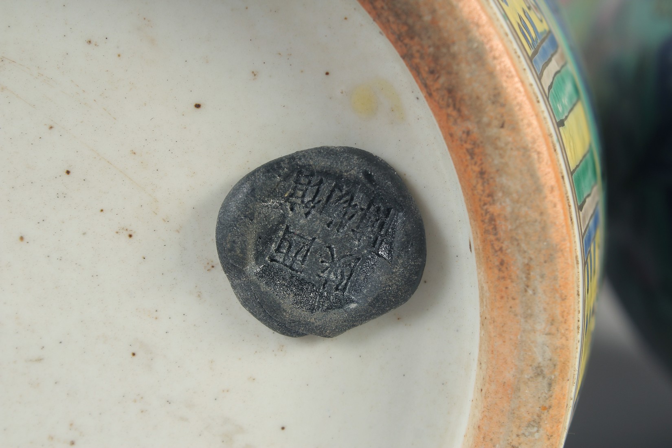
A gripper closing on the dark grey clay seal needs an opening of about 0.7 in.
